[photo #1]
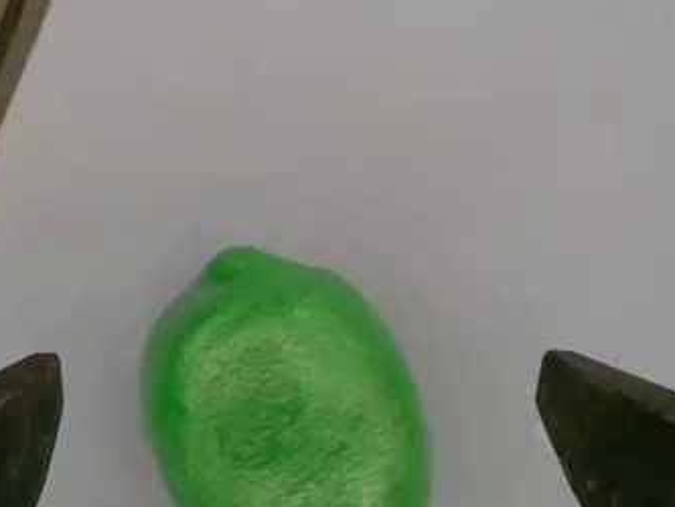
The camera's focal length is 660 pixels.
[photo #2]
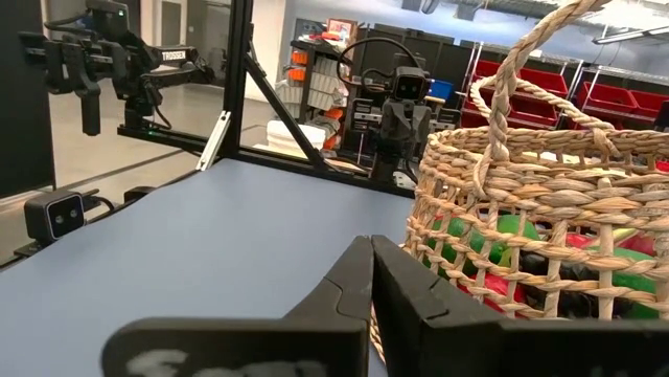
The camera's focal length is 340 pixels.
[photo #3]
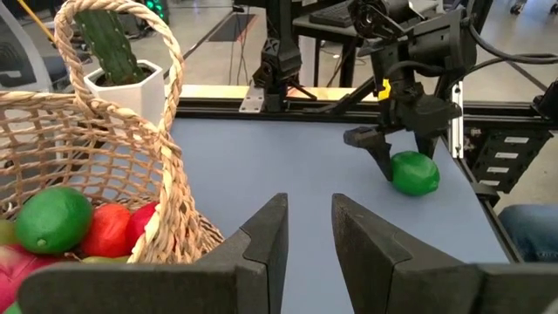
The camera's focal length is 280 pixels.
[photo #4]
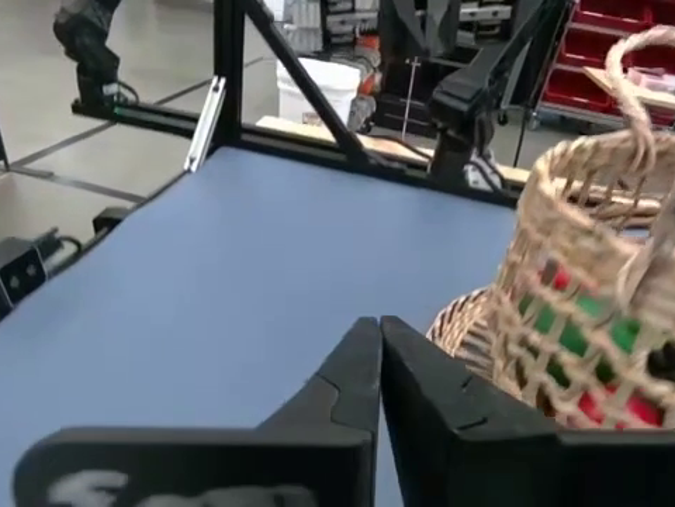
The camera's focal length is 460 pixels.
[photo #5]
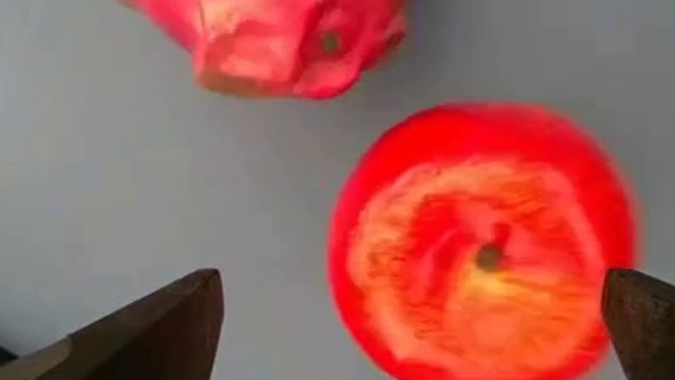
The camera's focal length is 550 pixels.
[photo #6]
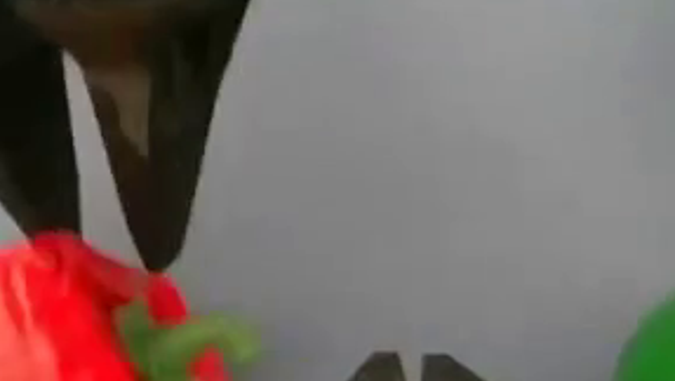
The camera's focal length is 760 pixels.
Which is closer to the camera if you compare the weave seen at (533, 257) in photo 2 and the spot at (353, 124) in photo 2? the weave seen at (533, 257) in photo 2
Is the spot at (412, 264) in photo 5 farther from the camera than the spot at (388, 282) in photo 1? no
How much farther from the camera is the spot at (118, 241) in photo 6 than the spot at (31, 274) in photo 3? 19.4 centimeters
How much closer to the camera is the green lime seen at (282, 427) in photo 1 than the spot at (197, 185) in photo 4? 47.1 centimeters
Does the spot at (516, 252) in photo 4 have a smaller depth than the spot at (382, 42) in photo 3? yes
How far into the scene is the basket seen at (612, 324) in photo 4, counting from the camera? 21.4 centimeters
